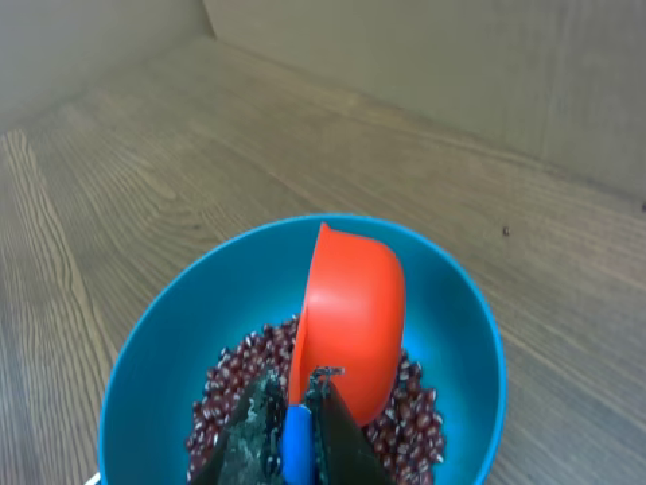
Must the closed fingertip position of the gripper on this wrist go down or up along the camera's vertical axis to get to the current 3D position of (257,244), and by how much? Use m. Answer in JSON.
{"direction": "up", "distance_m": 0.033}

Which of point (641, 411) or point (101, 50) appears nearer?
point (641, 411)

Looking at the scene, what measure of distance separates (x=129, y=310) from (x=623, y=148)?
0.40 m

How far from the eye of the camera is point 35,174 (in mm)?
594

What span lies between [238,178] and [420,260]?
30.4 cm

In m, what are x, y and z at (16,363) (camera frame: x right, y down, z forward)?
(-0.255, 0.101, 0.352)

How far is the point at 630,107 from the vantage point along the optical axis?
11.75 inches

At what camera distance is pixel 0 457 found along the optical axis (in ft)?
0.96

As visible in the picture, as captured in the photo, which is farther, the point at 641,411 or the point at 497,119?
the point at 497,119

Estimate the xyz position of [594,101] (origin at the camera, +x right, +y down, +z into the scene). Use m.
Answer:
(0.192, -0.100, 0.315)

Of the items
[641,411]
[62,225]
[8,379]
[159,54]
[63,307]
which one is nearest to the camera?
[641,411]

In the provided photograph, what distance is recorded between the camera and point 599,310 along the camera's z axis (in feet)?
0.91

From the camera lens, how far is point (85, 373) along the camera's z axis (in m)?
0.33

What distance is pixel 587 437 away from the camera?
0.23 meters

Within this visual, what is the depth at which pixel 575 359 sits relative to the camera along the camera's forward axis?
10.22 inches

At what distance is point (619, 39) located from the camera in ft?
0.92

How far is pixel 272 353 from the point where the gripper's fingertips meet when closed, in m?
0.16

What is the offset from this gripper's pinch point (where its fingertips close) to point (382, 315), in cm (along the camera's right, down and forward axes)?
(2.0, -1.4, 2.5)

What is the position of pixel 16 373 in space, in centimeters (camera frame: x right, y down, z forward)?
(-24.9, 10.7, 34.4)

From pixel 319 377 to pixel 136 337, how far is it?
0.488ft

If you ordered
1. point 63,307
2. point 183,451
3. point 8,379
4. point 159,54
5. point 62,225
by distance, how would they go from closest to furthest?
point 183,451 < point 8,379 < point 63,307 < point 62,225 < point 159,54

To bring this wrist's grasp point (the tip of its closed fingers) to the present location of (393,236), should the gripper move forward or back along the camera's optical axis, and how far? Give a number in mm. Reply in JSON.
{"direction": "forward", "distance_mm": 123}

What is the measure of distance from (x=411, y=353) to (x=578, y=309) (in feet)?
0.41

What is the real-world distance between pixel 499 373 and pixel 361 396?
62mm

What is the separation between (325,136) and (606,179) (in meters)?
0.27

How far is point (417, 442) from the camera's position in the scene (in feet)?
0.65

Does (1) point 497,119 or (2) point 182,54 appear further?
(2) point 182,54
